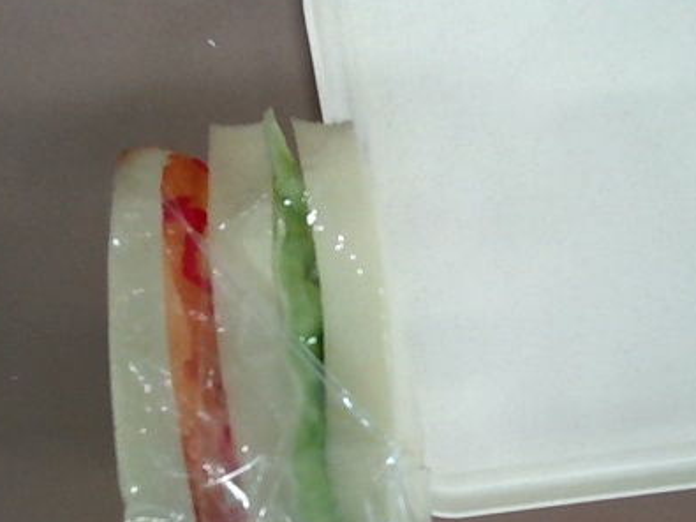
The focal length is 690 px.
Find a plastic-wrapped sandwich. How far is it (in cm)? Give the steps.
Pixel: (273, 487)
Edges: (119, 456), (411, 421)
Span in the image = √((411 - 119)² + (456 - 421)²) = 294 px
True span ≈ 4.9 cm
Depth = focal length · true span / span in the image = 690 · 4.9 / 294 = 11.5 cm
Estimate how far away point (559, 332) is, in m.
0.30
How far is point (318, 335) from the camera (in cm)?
11.9
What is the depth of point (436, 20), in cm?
24.9
